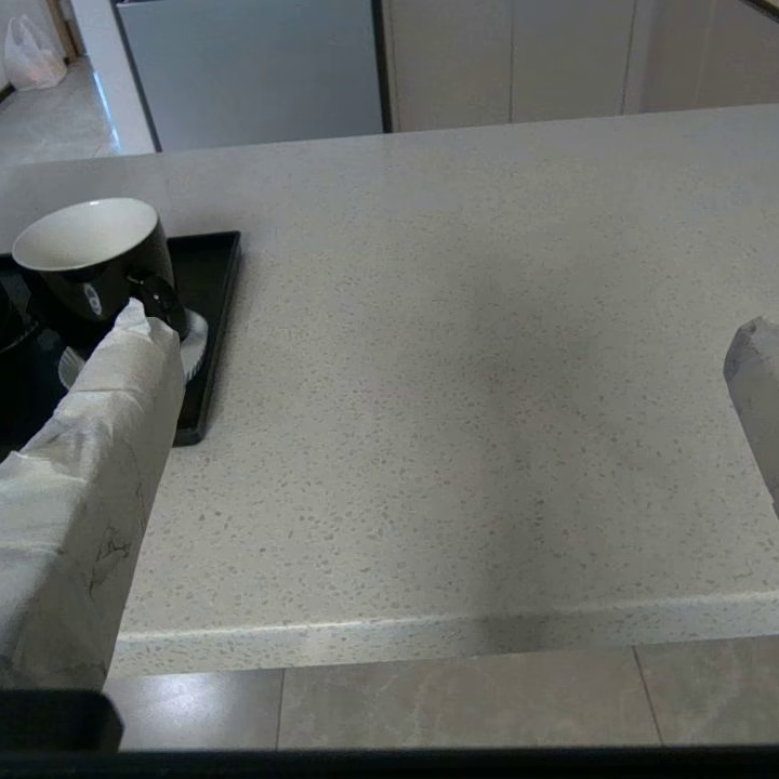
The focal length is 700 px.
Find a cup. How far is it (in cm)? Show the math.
Position in the image: (110, 274)
Edges: (32, 297), (169, 260)
Apparent size = √((169 − 32)² + (297 − 260)²) = 142 px
True size ≈ 8.1 cm
Depth = focal length × true size / apparent size = 700 × 8.1 / 142 = 39.9 cm
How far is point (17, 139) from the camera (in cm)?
320.8
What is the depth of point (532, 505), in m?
0.371
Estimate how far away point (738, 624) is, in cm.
32.8
